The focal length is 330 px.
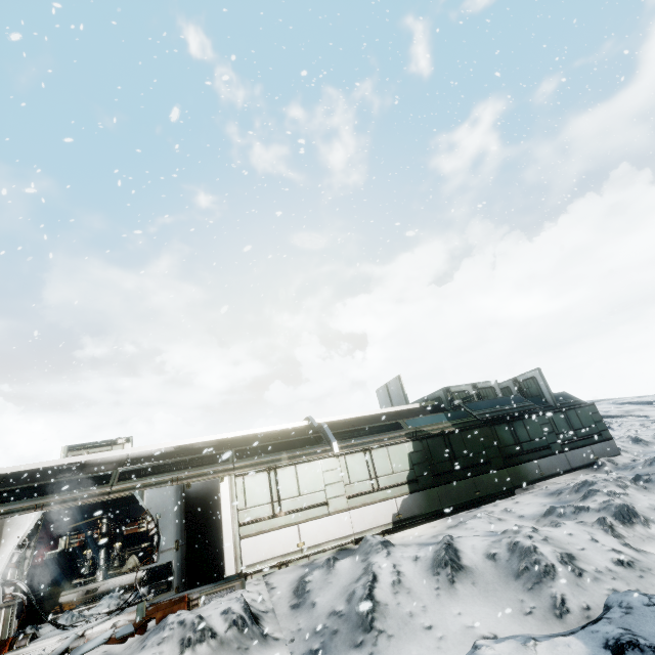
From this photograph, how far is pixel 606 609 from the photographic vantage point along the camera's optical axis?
5762 mm

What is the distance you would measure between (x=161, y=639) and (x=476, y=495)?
11147 millimetres

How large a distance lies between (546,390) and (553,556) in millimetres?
11991

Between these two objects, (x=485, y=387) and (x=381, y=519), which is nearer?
(x=381, y=519)

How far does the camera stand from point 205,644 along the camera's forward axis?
20.3 feet

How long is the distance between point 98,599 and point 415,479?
12769 mm

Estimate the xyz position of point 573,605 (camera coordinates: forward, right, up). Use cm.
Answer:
(599, 450, -508)

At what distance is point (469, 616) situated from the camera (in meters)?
6.22

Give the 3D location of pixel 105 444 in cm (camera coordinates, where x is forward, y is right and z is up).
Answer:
(1479, -1001, -529)

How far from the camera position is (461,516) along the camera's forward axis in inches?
468

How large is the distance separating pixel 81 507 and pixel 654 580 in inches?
769

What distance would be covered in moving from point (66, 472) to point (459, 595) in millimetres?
12603

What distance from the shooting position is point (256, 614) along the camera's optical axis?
7371mm

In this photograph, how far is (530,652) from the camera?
511cm

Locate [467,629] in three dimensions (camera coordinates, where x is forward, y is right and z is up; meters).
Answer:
(5.91, 2.52, -5.46)

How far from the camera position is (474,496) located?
12750mm

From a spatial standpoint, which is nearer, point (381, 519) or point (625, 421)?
point (381, 519)

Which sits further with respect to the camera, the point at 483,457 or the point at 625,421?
the point at 625,421

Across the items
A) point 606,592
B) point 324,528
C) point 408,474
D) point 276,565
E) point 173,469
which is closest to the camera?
point 606,592

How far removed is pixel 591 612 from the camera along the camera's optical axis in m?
5.81

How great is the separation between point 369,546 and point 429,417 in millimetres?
7264

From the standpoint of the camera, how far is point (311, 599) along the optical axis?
25.0 feet

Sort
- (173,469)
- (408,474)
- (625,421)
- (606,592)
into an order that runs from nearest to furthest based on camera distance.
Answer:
(606,592), (408,474), (173,469), (625,421)
